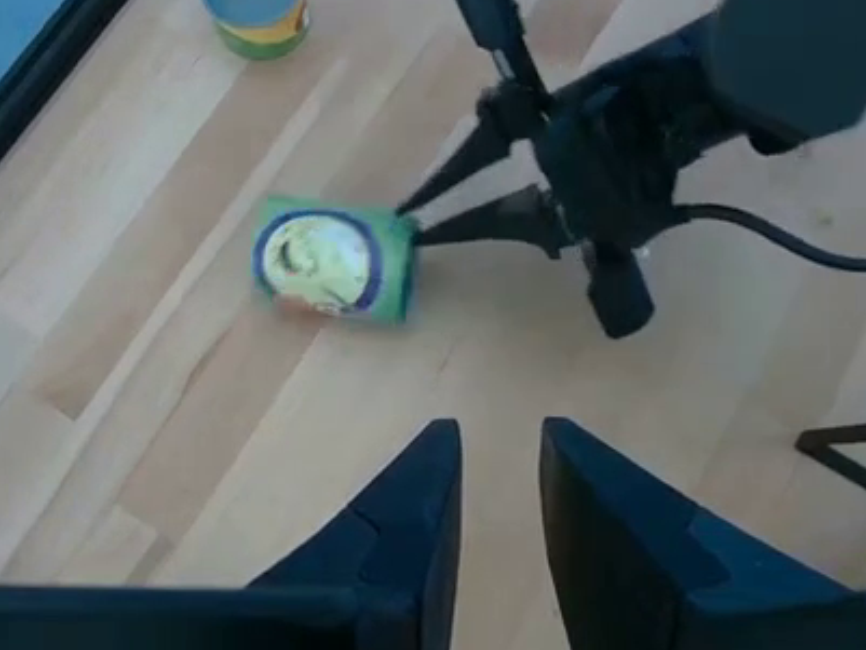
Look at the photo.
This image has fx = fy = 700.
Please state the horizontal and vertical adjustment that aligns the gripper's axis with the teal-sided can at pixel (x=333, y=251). 2.5 in to the left, 1.5 in down
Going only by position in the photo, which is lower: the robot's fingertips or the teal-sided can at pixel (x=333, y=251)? the robot's fingertips
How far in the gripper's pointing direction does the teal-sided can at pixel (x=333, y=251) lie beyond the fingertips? about 11.0 in
